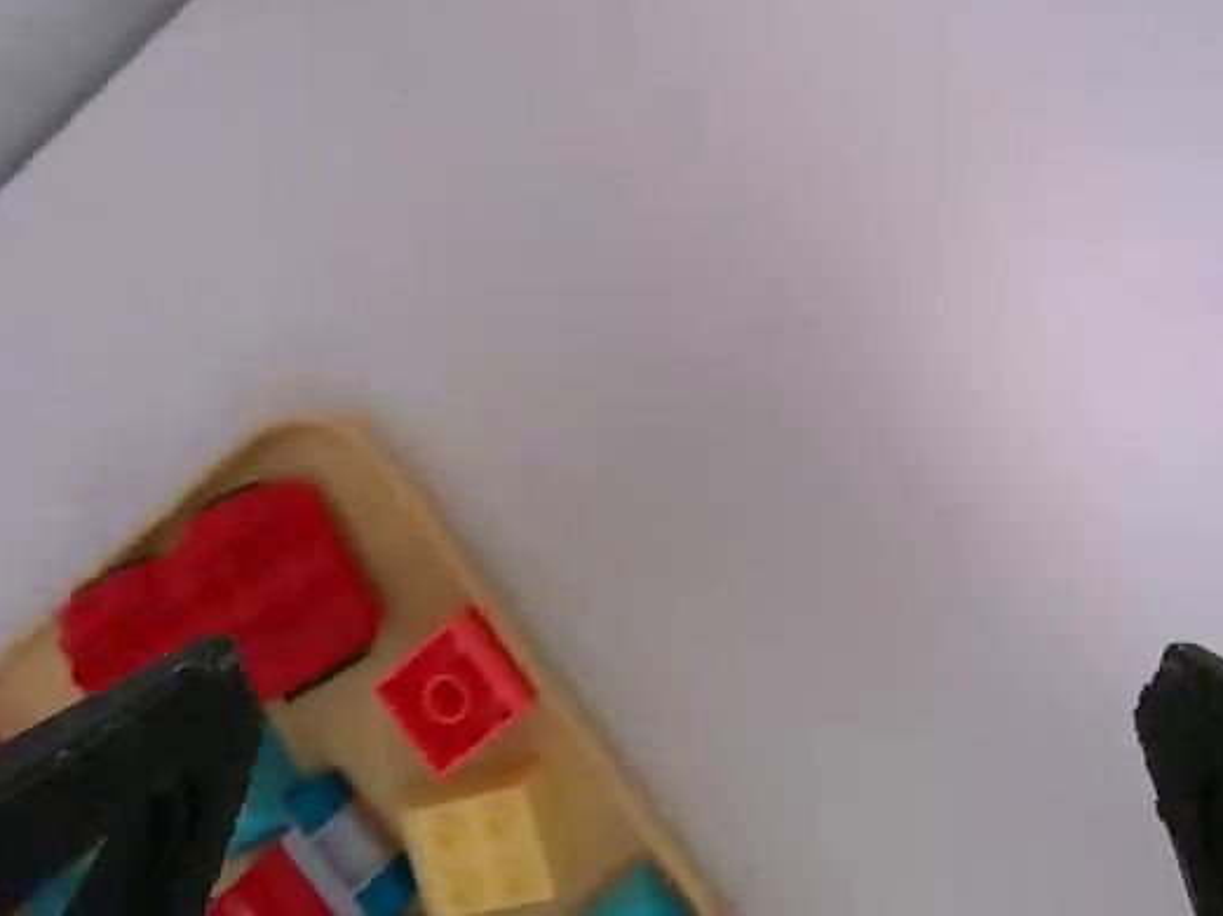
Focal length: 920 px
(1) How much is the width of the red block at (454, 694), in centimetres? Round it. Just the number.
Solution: 4
